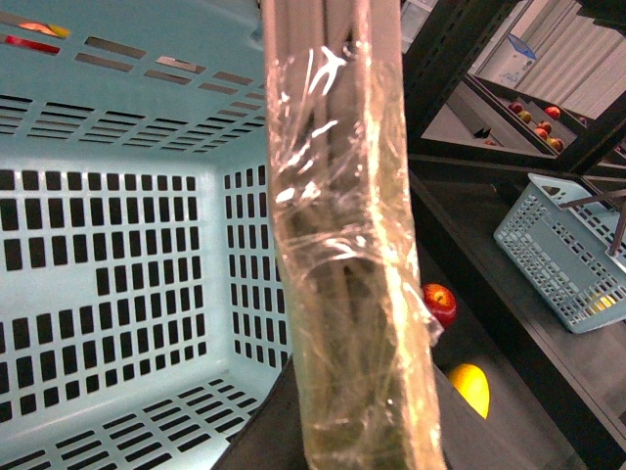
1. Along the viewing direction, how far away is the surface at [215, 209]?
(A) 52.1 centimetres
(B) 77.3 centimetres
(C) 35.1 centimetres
(C) 35.1 centimetres
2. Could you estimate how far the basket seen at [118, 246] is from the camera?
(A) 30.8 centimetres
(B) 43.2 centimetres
(A) 30.8 centimetres
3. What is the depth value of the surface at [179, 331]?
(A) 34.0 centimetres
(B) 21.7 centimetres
(A) 34.0 centimetres
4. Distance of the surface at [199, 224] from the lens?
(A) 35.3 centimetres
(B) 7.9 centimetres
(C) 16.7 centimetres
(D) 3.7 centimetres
(A) 35.3 centimetres
